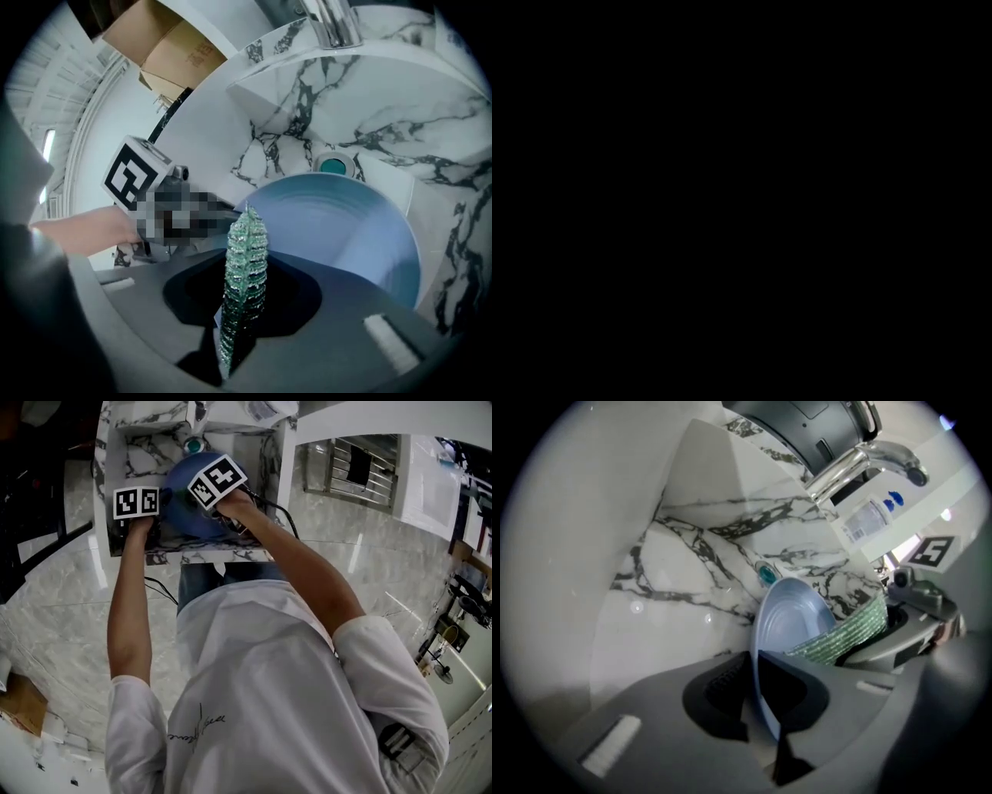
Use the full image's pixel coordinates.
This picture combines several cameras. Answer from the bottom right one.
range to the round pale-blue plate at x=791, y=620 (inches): 6.4
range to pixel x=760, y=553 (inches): 8.5
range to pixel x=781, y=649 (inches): 5.4
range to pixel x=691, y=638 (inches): 3.5
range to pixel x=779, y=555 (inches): 8.8
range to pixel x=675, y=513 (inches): 4.9
